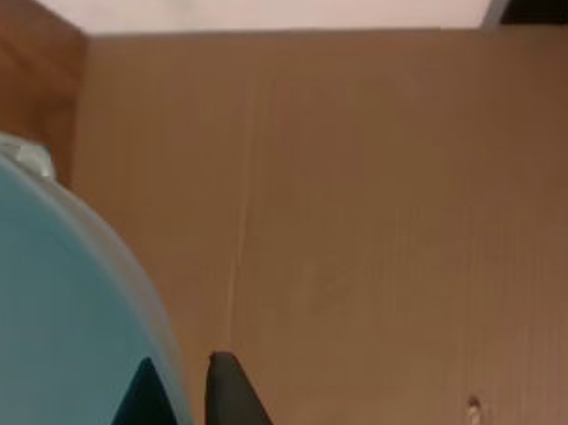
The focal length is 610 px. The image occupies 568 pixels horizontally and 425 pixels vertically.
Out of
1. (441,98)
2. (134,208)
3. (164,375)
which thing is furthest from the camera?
(134,208)

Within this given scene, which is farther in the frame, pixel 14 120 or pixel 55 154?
pixel 55 154

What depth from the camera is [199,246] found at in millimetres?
539

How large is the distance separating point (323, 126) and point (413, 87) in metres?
0.08

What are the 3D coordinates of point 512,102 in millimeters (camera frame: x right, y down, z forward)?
(175, -87, 498)

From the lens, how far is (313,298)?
51.9 cm

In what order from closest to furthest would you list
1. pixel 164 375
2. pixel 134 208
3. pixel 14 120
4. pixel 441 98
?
1. pixel 164 375
2. pixel 14 120
3. pixel 441 98
4. pixel 134 208

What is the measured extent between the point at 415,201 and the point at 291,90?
13.9 centimetres

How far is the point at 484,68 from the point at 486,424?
274 mm

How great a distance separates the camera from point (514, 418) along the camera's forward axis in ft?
1.60

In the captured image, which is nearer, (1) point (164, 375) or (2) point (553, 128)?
(1) point (164, 375)

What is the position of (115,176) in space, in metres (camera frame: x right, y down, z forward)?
(-0.159, -0.034, 0.556)

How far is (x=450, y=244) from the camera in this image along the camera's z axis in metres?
0.50

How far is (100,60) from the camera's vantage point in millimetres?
565

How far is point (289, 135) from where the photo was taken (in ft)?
1.74

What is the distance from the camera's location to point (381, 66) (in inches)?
20.37

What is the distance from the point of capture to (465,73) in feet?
1.66

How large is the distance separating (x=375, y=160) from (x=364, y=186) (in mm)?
23

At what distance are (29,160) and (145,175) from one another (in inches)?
8.78

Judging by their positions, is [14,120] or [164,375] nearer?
[164,375]

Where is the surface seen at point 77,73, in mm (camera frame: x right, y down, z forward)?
(-200, -135, 562)

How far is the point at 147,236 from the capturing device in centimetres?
54.8

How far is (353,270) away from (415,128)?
0.414ft
